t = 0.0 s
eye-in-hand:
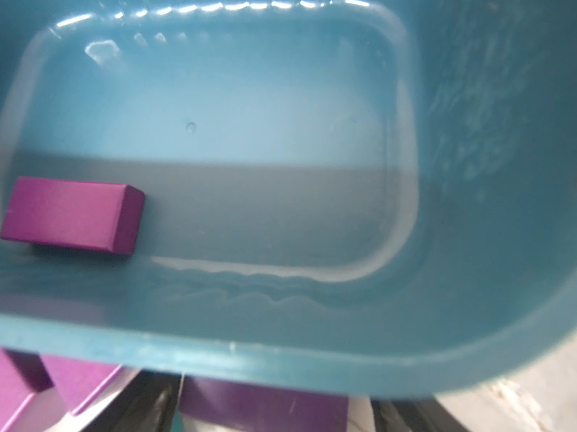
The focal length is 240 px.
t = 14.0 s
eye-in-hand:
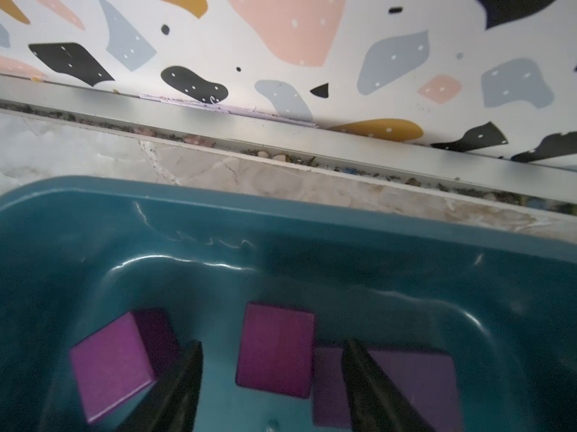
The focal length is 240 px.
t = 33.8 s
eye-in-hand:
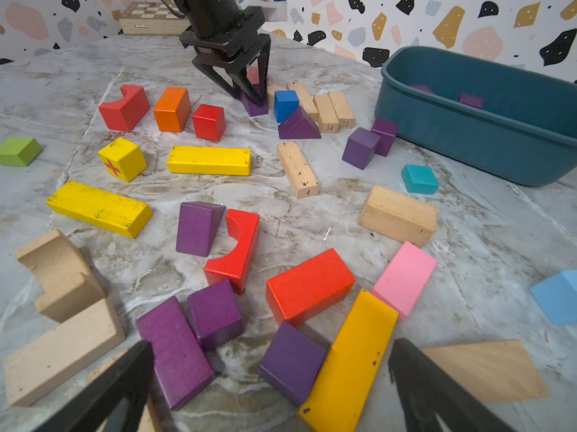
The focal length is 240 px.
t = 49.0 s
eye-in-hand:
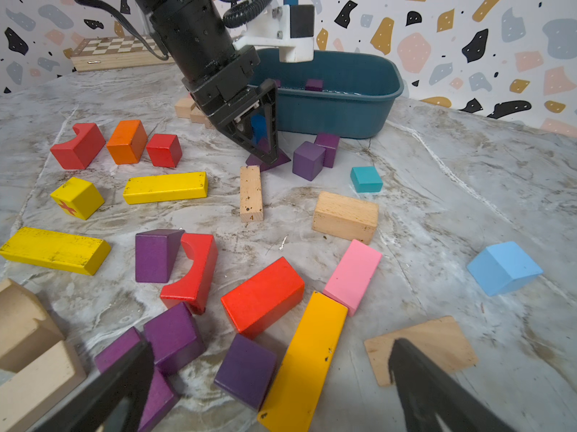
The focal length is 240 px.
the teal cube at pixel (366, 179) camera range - 29.3 cm
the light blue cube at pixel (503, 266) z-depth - 20.7 cm
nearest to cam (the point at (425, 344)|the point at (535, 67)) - the point at (425, 344)
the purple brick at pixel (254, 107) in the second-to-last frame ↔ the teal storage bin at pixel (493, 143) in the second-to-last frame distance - 29.3 cm
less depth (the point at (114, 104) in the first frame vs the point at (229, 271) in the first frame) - the point at (229, 271) in the first frame
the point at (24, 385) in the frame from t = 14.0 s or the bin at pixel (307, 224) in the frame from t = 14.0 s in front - the bin at pixel (307, 224) in the frame from t = 14.0 s
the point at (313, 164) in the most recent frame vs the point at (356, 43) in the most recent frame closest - the point at (313, 164) in the most recent frame
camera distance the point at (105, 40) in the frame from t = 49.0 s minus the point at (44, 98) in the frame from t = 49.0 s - 12.5 cm
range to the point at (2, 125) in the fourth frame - 36.5 cm
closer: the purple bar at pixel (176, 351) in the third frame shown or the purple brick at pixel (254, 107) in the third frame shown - the purple bar
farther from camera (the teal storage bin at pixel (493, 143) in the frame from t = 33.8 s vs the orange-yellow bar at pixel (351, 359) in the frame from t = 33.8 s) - the teal storage bin
